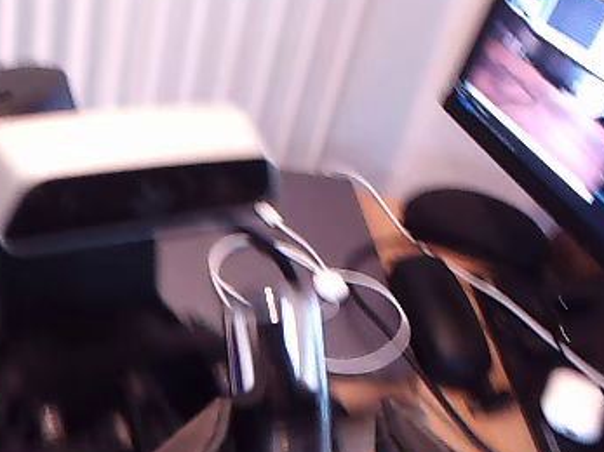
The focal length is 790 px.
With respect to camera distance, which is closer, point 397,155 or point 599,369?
point 599,369

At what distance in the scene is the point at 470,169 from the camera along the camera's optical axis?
97.0 centimetres

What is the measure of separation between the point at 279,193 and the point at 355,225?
90mm

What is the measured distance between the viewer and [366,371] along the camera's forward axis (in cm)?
66.7

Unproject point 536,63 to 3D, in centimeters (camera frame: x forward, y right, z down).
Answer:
(76.3, 22.3, -15.5)

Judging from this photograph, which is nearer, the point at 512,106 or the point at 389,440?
the point at 389,440

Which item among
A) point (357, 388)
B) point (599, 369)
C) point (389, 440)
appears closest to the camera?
point (389, 440)

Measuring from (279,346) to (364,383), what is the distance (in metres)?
0.555

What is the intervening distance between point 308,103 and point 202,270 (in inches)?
14.05

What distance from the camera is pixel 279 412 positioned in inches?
4.96

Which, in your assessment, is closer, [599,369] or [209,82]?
[599,369]

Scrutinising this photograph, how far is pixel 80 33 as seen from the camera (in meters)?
0.919

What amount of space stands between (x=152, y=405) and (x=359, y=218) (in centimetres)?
67.4

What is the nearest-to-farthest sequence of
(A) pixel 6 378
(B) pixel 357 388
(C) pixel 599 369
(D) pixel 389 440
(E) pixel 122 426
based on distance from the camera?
(D) pixel 389 440 < (E) pixel 122 426 < (A) pixel 6 378 < (B) pixel 357 388 < (C) pixel 599 369

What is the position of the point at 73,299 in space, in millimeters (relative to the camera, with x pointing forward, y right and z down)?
(239, -69, 23)

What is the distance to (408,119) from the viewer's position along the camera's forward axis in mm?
985

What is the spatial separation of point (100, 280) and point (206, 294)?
0.458 metres

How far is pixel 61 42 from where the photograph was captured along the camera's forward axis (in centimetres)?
92.2

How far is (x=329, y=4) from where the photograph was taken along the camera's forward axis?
0.931m

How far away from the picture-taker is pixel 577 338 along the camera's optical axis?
30.01 inches

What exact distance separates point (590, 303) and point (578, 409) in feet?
0.615

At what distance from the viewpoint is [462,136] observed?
0.963 metres

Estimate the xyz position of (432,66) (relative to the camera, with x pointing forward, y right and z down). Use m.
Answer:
(0.952, 0.155, -0.190)
